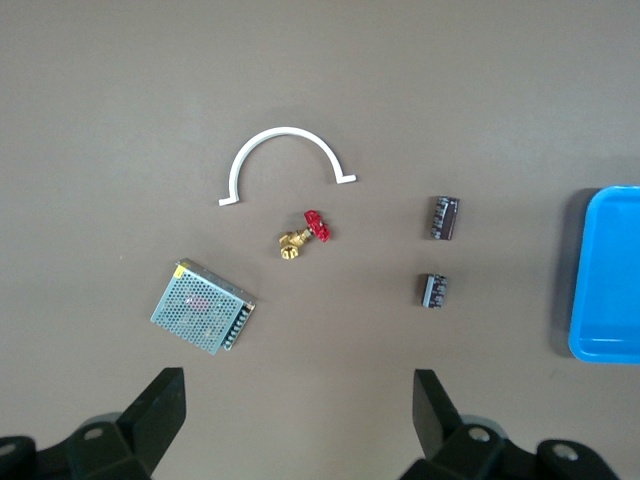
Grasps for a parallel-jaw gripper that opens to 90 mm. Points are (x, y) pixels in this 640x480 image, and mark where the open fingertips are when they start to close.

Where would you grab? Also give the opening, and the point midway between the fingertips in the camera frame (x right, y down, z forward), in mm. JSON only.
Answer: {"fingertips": [[426, 215], [458, 220]], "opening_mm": 48, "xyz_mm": [176, -39, 572]}

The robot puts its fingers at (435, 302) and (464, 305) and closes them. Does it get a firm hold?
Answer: No

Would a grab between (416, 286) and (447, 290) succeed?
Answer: Yes

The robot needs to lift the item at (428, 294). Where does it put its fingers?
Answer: [[424, 309], [437, 265]]

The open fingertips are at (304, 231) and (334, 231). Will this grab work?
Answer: Yes

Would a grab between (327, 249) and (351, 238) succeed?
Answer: No

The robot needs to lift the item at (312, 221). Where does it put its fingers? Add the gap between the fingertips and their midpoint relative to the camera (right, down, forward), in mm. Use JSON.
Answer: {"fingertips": [[306, 231], [328, 217]], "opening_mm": 38, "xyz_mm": [-8, -29, 569]}

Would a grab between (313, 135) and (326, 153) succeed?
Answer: No

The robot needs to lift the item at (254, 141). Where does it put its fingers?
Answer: [[274, 122], [278, 143]]

